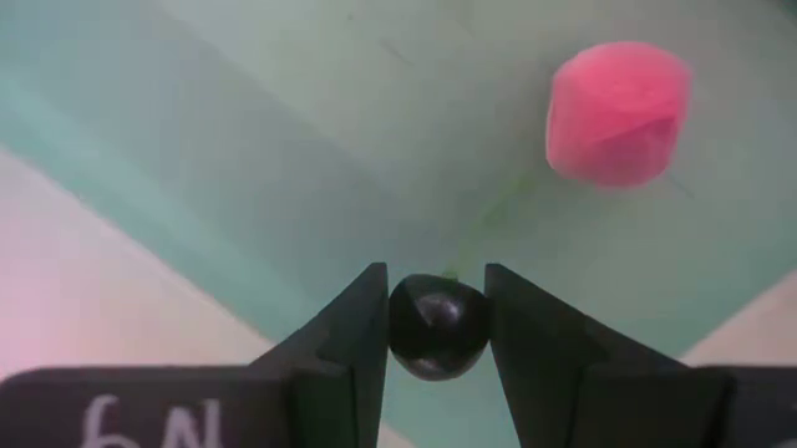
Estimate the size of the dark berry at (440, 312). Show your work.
True size ≈ 2.5 cm
Edges: (440, 276), (440, 380)
Size in pixels = 380 - 276 = 104 px
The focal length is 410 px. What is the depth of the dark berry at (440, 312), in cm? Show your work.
Distance from the camera = focal length × true size / size in pixels = 410 × 2.5 / 104 = 9.9 cm
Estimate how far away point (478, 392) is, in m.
0.139
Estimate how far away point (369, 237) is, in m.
0.128
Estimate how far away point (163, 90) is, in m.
0.123
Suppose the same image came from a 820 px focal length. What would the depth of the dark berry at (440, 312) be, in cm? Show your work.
Distance from the camera = focal length × true size / size in pixels = 820 × 2.5 / 104 = 19.7 cm
